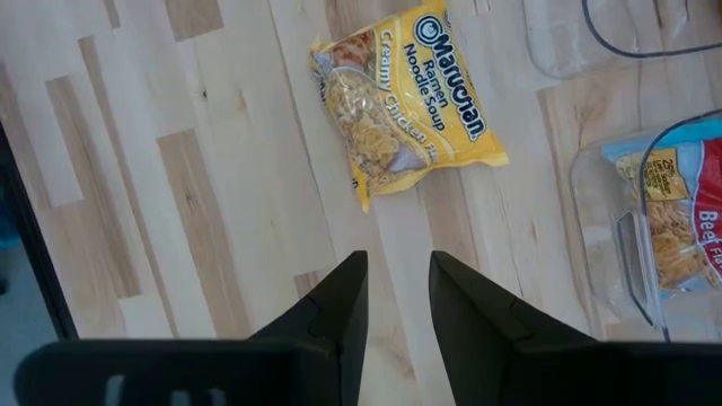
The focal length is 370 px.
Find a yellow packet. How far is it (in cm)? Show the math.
Pixel: (399, 97)
Endpoints: (375, 24), (430, 169)
Apparent size = √((430 − 375)² + (169 − 24)²) = 155 px
True size ≈ 11.6 cm
Depth = focal length × true size ÷ apparent size = 370 × 11.6 ÷ 155 = 27.7 cm
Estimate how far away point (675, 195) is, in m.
0.259
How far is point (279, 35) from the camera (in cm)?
31.0
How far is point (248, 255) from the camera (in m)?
0.337
